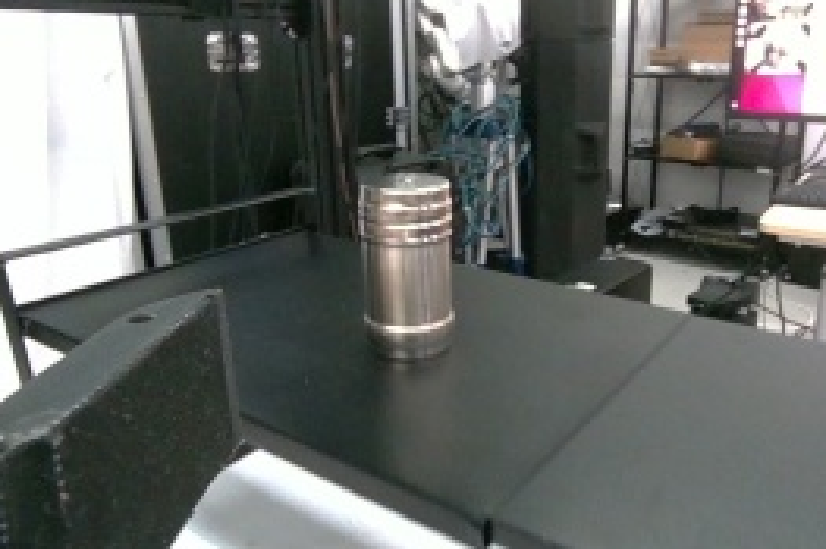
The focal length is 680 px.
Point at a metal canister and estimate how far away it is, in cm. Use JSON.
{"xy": [406, 268], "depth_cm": 29.8}
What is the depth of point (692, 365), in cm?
31.1
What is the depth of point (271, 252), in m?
0.47
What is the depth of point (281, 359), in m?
0.31
